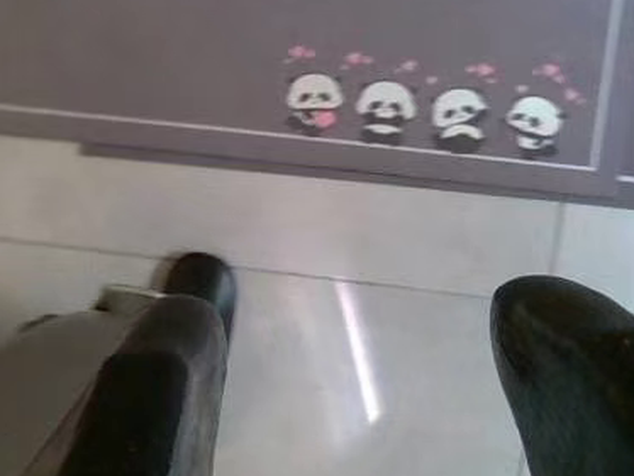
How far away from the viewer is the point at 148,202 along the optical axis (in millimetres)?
607

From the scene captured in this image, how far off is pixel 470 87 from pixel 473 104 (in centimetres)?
1.5

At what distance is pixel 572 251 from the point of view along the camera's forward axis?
624mm

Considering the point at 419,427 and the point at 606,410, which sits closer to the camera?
the point at 606,410

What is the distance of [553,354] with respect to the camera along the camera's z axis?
82 mm

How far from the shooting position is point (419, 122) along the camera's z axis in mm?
607

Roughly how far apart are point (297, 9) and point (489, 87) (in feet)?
0.577

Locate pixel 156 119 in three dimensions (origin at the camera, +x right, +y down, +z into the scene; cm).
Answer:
(-14.2, -10.4, 60.1)

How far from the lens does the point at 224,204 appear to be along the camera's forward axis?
0.608 metres

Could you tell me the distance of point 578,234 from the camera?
24.52 inches

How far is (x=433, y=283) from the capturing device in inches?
24.45

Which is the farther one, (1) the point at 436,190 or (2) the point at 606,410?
(1) the point at 436,190

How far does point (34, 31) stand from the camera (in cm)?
59.2

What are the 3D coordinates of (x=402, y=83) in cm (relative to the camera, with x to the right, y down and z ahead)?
(7.2, -13.2, 60.2)

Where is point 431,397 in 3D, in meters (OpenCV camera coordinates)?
(0.103, 0.145, 0.627)

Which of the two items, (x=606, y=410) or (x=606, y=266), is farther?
(x=606, y=266)

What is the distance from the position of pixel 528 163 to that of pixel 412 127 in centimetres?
10.5

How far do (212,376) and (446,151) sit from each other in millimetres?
553

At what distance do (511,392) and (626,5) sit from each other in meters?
0.587

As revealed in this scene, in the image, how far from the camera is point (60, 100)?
0.599 meters

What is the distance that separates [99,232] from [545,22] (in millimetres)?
423
